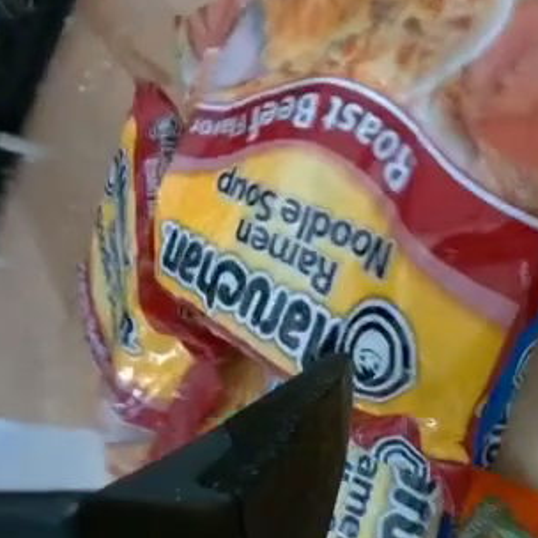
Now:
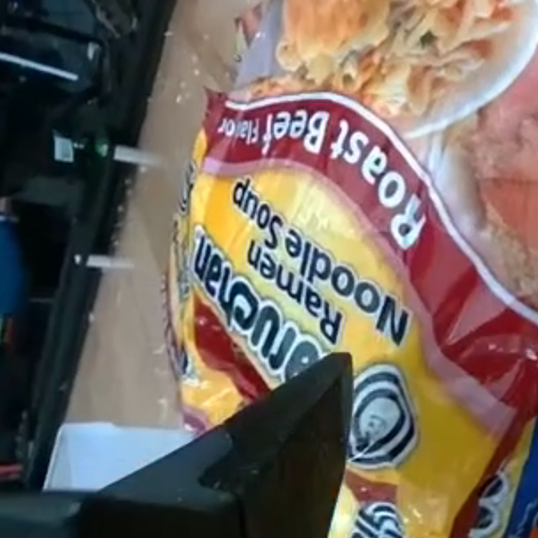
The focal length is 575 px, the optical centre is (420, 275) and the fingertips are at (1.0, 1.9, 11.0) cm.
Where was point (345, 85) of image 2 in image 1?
[332, 69]
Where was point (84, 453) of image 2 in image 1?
out of view
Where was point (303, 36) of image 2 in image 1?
[285, 39]
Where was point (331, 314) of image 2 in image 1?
[326, 267]
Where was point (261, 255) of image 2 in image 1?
[251, 230]
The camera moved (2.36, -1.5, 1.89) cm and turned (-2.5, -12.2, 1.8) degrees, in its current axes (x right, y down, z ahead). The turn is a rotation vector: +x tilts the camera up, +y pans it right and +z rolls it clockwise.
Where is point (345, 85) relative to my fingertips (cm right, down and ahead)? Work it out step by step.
Match in image 1: (332, 69)
Lens distortion: small
With the camera's turn undone = (332, 69) rotated by (2.5, 12.2, -1.8) degrees = (448, 44)
Disparity in x = 448 - 345 = 103 px
Pixels from centre = 448 - 420 = 28 px
Depth = (focal length * move right - pixels from centre * move ahead) / disparity = (575 * 2.36 - 28 * 1.89) / 103 = (1357 - 52.92) / 103 = 1304.08 / 103 = 12.7 cm
Right of the camera = (x - centre x) * depth / focal length = (345 - 420) * 12.7 / 575 = -1.7 cm
Down from the camera = (y - centre y) * depth / focal length = (85 - 275) * 12.7 / 575 = -4.2 cm
From the fingertips = (right, down, depth) - fingertips = (-1.7, -4.2, 12.7) - (1.0, 1.9, 11.0) = (-2.7, -6.1, 1.7) cm
If I closed now, would that point be between the fingertips? no
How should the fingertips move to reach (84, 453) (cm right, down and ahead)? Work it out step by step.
Match in image 1: out of view, so can't triangulate
Depth ~ 28.2 cm
Right of the camera ~ -16.7 cm
Down from the camera ~ 8.9 cm
From the fingertips = (right, down, depth) - fingertips = (-16.7, 8.9, 28.2) - (1.0, 1.9, 11.0) = (-17.7, 7.0, 17.2) cm
If I closed now, would that point be between the fingertips? no
